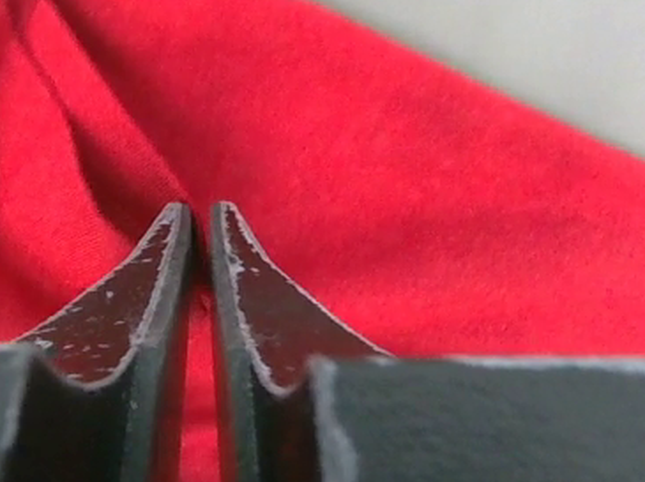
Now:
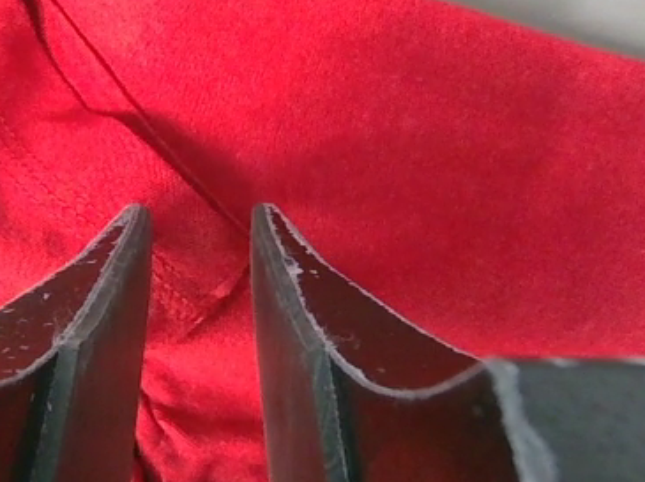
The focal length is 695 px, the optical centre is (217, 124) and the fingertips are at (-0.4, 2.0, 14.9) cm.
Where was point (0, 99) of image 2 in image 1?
out of view
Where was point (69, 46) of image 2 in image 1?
[56, 41]
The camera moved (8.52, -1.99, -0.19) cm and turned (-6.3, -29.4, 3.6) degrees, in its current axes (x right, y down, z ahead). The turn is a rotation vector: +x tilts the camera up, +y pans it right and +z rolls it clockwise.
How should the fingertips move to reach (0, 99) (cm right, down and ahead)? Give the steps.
Match in image 1: out of view, so can't triangulate
Depth by eye ≈ 17.9 cm
Right of the camera = (x − centre x) × depth ÷ focal length = (0 − 217) × 17.9 ÷ 695 = -5.6 cm
Down from the camera = (y − centre y) × depth ÷ focal length = (99 − 124) × 17.9 ÷ 695 = -0.6 cm
From the fingertips = (right, down, depth) − fingertips = (-5.6, -0.6, 17.9) − (-0.4, 2.0, 14.9) = (-5.2, -2.6, 3.0) cm
Between the fingers? no
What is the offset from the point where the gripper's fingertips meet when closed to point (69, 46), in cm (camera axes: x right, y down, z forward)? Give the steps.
Match in image 1: (56, 41)
Lens distortion: small
With the camera's turn undone = (56, 41) rotated by (6.3, 29.4, -3.6) degrees = (414, -42)
Disparity in x = 414 − 69 = 345 px
Pixels from centre = 414 − 217 = 197 px
Depth = (focal length × move right − pixels from centre × move ahead) ÷ disparity = (695 × 8.52 − 197 × (-0.19)) ÷ 345 = (5921.4 − (-37.43)) ÷ 345 = 5958.83 ÷ 345 = 17.3 cm
Right of the camera = (x − centre x) × depth ÷ focal length = (69 − 217) × 17.3 ÷ 695 = -3.7 cm
Down from the camera = (y − centre y) × depth ÷ focal length = (46 − 124) × 17.3 ÷ 695 = -1.9 cm
From the fingertips = (right, down, depth) − fingertips = (-3.7, -1.9, 17.3) − (-0.4, 2.0, 14.9) = (-3.3, -3.9, 2.4) cm
Between the fingers? no
